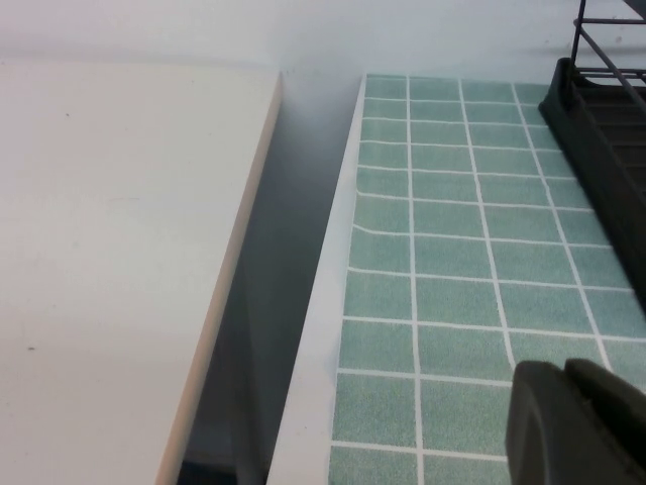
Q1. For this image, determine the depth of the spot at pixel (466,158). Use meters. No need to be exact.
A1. 0.49 m.

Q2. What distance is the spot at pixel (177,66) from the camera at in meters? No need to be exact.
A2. 0.65 m.

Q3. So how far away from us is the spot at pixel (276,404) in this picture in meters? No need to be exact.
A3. 0.96 m.

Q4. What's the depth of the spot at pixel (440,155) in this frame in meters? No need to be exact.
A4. 0.49 m.

